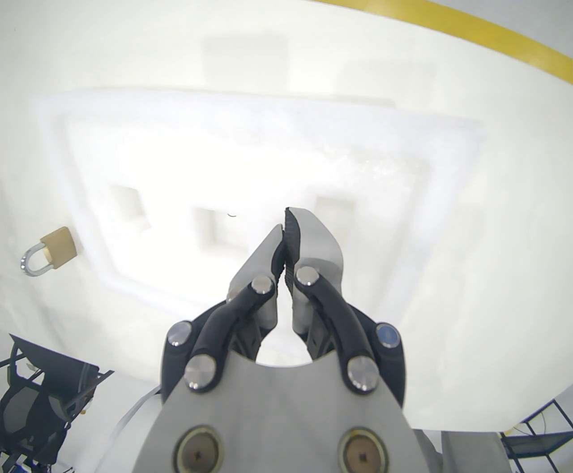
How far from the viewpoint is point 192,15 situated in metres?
0.154

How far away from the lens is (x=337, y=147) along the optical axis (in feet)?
0.512

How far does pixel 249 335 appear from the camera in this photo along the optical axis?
0.079 metres

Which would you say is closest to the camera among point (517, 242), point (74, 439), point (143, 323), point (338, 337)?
point (338, 337)

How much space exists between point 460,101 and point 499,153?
61mm

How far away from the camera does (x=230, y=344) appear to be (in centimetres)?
6.7

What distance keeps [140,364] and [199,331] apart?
46.4 centimetres

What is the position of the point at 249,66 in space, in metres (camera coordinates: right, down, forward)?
(-0.030, -0.129, 0.167)

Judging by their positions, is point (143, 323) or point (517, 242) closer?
point (517, 242)

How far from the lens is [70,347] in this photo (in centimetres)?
39.9

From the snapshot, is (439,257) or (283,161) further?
(439,257)

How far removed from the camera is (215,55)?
16.5 centimetres

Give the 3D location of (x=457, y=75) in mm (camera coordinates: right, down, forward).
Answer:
(133, -120, 157)

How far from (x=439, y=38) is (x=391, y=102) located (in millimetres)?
54

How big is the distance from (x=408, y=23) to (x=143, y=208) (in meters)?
0.275

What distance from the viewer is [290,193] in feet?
0.574

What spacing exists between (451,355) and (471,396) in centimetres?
14.3

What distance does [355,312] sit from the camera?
7.9cm

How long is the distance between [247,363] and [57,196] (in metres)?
0.327

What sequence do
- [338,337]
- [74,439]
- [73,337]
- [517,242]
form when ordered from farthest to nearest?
[74,439], [73,337], [517,242], [338,337]

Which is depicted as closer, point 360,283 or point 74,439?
point 360,283

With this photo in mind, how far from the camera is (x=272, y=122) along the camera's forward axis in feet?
0.502

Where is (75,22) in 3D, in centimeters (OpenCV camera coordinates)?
(-18.4, -17.8, 15.7)
